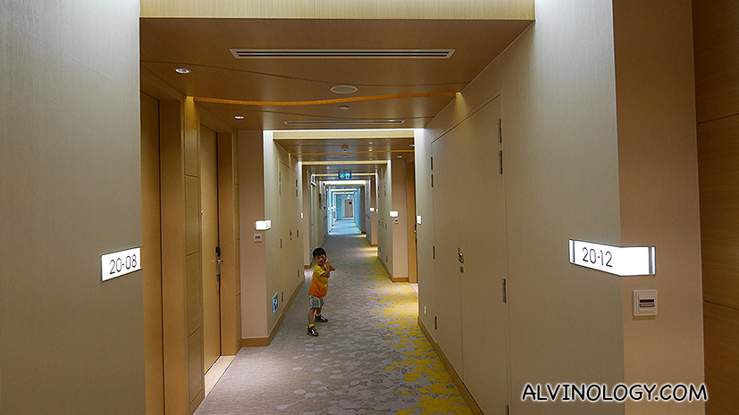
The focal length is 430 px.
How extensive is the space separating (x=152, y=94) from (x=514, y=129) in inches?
109

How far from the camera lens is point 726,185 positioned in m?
1.48

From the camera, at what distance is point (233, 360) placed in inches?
205

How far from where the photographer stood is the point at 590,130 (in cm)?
179

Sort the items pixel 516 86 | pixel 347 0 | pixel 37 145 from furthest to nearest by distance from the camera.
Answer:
pixel 516 86 > pixel 347 0 > pixel 37 145

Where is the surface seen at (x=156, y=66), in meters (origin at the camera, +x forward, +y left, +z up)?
(2.93, 1.45, 0.96)

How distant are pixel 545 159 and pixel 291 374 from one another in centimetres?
368

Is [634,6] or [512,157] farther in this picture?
[512,157]

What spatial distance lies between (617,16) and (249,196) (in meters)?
4.75

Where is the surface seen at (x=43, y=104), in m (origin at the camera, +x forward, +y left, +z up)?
(1.44, 1.09, 0.34)

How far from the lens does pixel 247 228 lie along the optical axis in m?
5.61

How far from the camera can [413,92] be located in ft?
12.4

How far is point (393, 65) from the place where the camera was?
2.97 m

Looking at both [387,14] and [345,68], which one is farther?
[345,68]

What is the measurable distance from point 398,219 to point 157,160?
21.8ft

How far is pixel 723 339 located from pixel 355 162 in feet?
30.8

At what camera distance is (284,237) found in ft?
24.5

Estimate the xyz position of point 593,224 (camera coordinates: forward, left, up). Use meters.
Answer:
(1.78, -0.93, -0.07)

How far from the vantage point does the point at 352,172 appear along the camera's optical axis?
1380 cm

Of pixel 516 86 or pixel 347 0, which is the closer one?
pixel 347 0

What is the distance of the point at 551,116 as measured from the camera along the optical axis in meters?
2.14

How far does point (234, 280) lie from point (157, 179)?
2057 mm

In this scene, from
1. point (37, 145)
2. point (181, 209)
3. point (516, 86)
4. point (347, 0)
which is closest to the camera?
point (37, 145)
